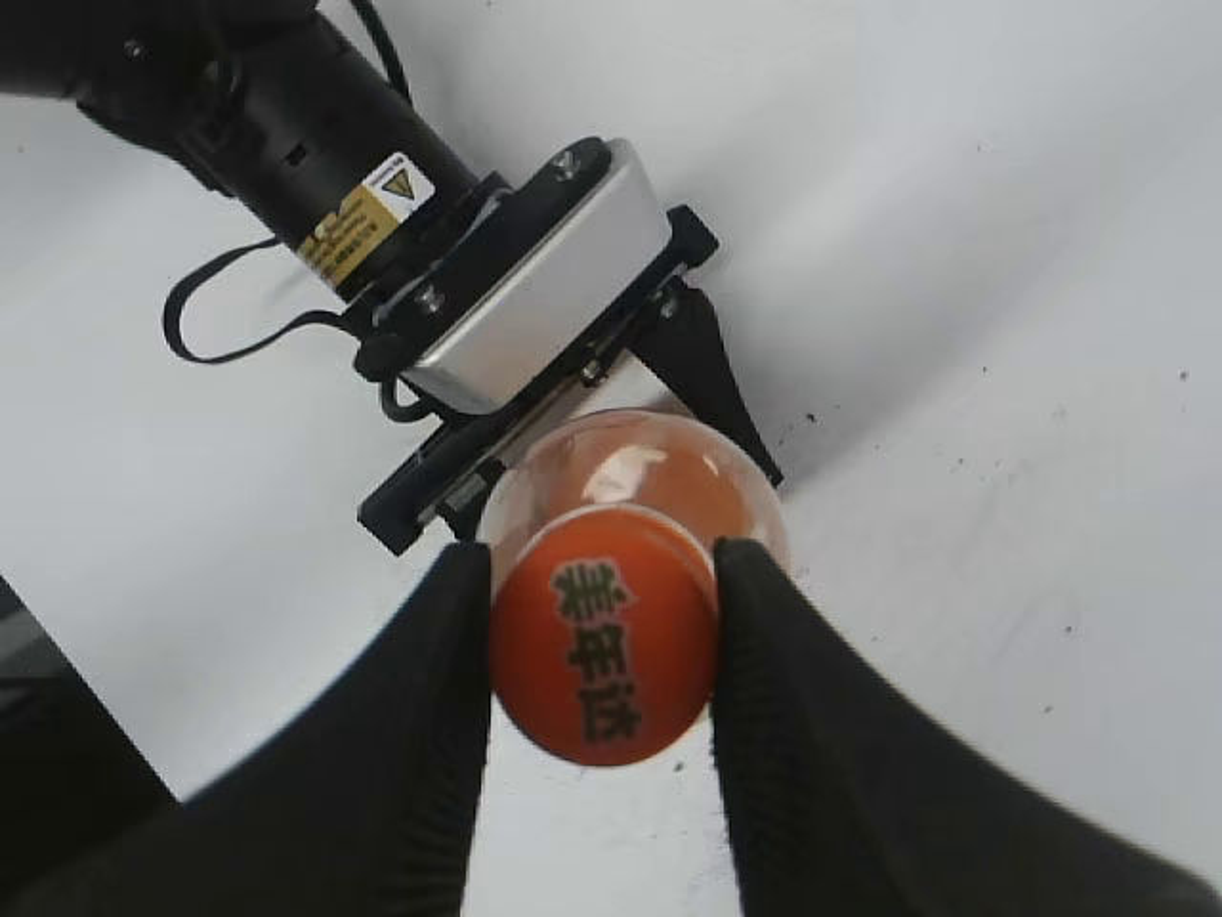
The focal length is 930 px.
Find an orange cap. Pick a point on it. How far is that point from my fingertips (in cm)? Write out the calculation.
Where the fingertips would meet: at (606, 619), depth ≈ 12.1 cm
Orange cap: at (604, 616), depth ≈ 11.0 cm
Ahead = object depth - fingertip depth = 11.0 - 12.1 = -1.1 cm
Right of the fingertips ≈ 0.0 cm
Down from the fingertips ≈ -0.3 cm
Straight-line distance = sqrt(ahead^2 + right^2 + down^2) = sqrt((-1.1)^2 + 0.0^2 + (-0.3)^2) = 1.1 cm
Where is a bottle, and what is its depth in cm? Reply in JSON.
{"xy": [600, 530], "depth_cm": 11.2}
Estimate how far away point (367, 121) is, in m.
0.260
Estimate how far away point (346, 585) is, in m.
0.368
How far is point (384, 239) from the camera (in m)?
0.262
